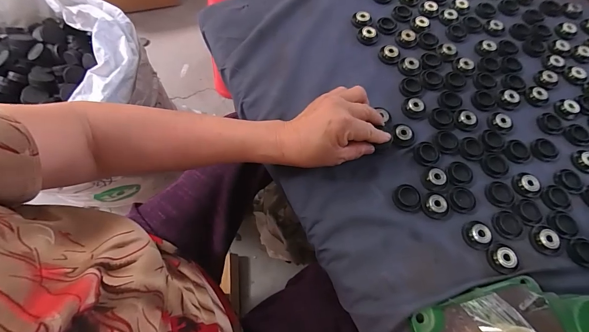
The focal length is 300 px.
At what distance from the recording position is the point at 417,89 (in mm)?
432

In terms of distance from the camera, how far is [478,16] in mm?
501

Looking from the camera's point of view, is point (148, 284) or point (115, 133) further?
point (115, 133)

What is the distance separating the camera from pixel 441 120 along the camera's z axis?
41.3cm

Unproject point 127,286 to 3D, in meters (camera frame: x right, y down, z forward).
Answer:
(-0.120, 0.087, 0.217)

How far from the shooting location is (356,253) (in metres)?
0.337

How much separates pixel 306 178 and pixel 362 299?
147 mm

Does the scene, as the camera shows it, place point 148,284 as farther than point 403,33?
No

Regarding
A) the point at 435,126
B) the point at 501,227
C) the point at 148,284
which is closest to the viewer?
the point at 148,284

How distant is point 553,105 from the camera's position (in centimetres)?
43.6

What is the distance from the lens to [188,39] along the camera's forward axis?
3.510 ft

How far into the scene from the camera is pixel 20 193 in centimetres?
23.7

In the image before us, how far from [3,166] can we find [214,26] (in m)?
0.339

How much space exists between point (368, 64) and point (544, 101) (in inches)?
10.06

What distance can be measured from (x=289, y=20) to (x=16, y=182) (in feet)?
1.308

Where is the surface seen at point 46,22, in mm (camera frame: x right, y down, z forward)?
(-435, -251, 531)

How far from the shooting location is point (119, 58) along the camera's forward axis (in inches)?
18.53

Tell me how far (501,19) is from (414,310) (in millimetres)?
491

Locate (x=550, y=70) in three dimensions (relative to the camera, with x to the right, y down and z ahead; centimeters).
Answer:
(38.5, -14.3, 45.4)

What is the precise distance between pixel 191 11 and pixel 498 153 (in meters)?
1.193

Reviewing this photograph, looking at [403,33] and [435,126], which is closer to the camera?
[435,126]

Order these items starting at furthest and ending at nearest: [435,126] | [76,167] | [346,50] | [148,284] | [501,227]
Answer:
[346,50], [435,126], [501,227], [76,167], [148,284]

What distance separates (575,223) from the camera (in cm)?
35.9
